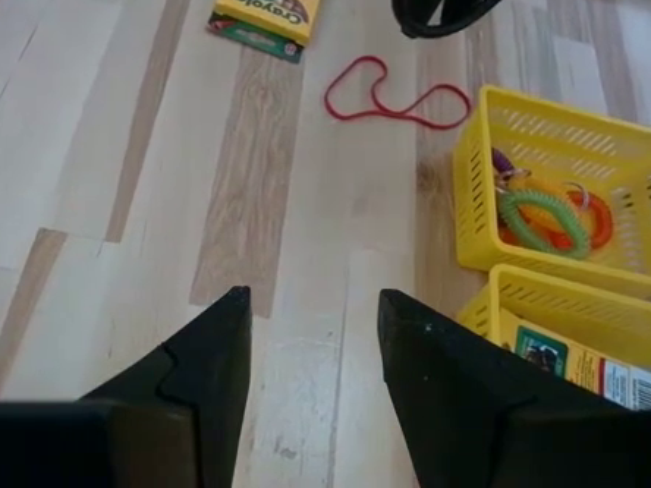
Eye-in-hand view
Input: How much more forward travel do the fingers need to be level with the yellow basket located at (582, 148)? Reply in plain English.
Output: Ignoring sideways offset, the yellow basket located at (582, 148) is ahead of the fingertips along the gripper's axis by 0.23 m.
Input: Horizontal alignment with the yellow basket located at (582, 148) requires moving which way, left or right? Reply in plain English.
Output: Measured against the claw, the yellow basket located at (582, 148) lies right.
